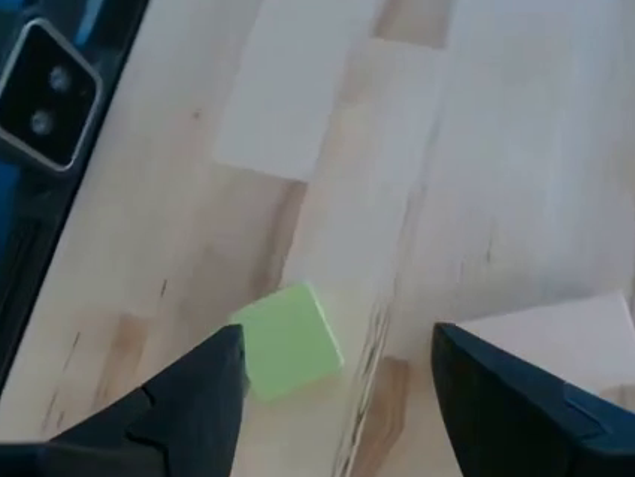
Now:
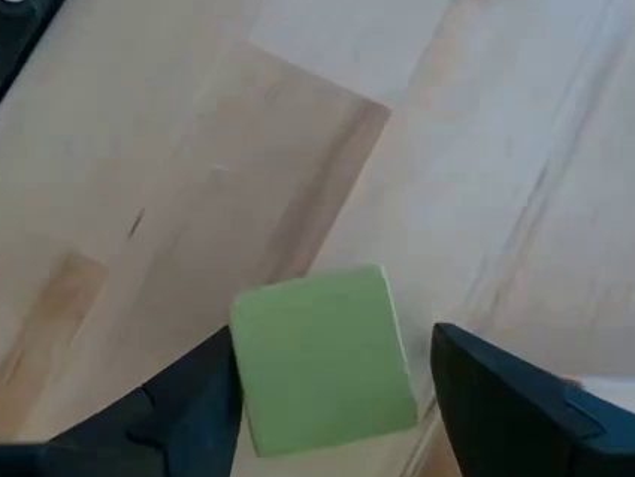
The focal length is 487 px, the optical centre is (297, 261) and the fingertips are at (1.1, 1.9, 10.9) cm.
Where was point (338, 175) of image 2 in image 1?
[282, 231]
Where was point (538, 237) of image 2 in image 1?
[414, 243]
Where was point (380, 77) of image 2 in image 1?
[297, 163]
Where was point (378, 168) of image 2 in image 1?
[307, 223]
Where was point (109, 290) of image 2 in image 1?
[153, 333]
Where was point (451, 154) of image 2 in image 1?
[351, 203]
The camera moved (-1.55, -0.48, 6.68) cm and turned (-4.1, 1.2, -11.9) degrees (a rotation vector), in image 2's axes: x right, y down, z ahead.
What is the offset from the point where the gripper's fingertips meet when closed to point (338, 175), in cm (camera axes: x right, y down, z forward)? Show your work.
Same point in image 1: (282, 231)
Lens distortion: small
Without the rotation = (282, 231) rotated by (4.1, -1.2, 11.9) degrees = (282, 192)
Parallax in x = 282 − 338 = -56 px
Pixels from centre = 282 − 297 = -15 px
Depth = (focal length × move right − pixels from centre × move ahead) / parallax = (487 × (-1.55) − (-15) × 6.68) / (-56) = (-754.85 − (-100.2)) / (-56) = -654.65 / (-56) = 11.7 cm
Right of the camera = (x − centre x) × depth / focal length = (338 − 297) × 11.7 / 487 = 1.0 cm
Down from the camera = (y − centre y) × depth / focal length = (175 − 261) × 11.7 / 487 = -2.1 cm
From the fingertips = (right, down, depth) − fingertips = (1.0, -2.1, 11.7) − (1.1, 1.9, 10.9) = (-0.1, -4.0, 0.8) cm
Between the fingers? no
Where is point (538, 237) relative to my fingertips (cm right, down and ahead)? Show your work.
Same point in image 1: (414, 243)
Lens distortion: small
Without the rotation = (414, 243) rotated by (4.1, -1.2, 11.9) degrees = (409, 232)
Parallax in x = 409 − 538 = -129 px
Pixels from centre = 409 − 297 = 112 px
Depth = (focal length × move right − pixels from centre × move ahead) / parallax = (487 × (-1.55) − 112 × 6.68) / (-129) = (-754.85 − 748.16) / (-129) = -1503.01 / (-129) = 11.7 cm
Right of the camera = (x − centre x) × depth / focal length = (538 − 297) × 11.7 / 487 = 5.8 cm
Down from the camera = (y − centre y) × depth / focal length = (237 − 261) × 11.7 / 487 = -0.6 cm
From the fingertips = (right, down, depth) − fingertips = (5.8, -0.6, 11.7) − (1.1, 1.9, 10.9) = (4.7, -2.5, 0.8) cm
Between the fingers? no
